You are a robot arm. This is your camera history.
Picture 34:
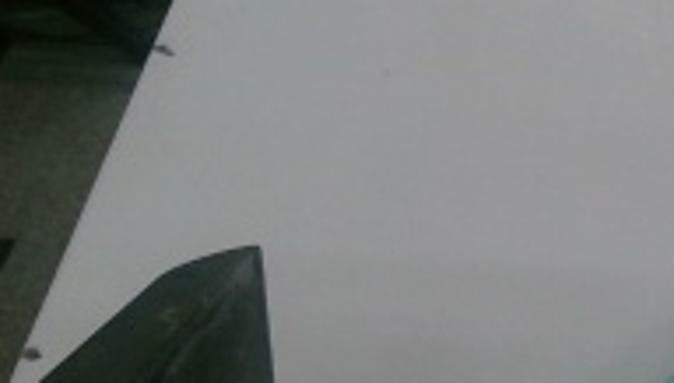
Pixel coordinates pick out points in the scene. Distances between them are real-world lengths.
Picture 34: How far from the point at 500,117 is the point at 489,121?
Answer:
0.4 centimeters
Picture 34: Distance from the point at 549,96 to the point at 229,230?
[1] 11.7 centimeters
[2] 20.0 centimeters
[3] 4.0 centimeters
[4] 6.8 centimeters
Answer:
[1]
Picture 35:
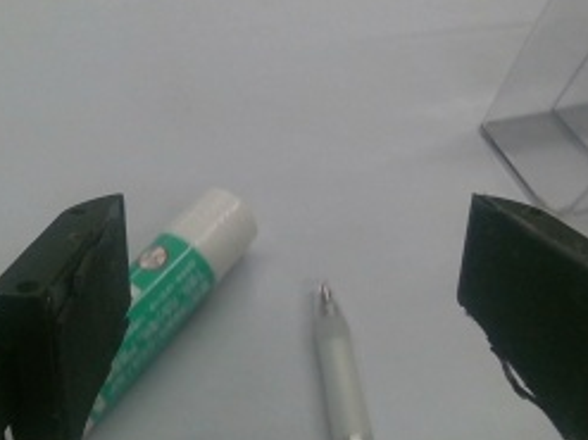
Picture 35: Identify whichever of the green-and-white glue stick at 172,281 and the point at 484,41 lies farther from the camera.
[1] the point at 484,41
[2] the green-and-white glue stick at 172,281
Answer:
[1]
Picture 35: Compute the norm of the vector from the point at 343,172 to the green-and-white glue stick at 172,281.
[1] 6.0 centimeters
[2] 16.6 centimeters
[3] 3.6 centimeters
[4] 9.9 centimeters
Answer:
[4]
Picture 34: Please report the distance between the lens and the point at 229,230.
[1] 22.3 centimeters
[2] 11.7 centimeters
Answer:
[1]
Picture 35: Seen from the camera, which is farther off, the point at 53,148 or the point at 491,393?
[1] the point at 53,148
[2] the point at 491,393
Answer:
[1]
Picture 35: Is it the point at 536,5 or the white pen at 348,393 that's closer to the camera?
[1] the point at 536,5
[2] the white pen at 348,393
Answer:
[2]
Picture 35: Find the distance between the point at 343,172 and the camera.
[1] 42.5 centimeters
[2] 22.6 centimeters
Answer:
[2]
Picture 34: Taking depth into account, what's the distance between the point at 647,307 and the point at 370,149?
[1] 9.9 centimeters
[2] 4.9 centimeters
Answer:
[1]
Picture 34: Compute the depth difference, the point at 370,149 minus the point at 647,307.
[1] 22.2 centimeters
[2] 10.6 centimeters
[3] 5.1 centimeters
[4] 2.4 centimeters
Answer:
[3]
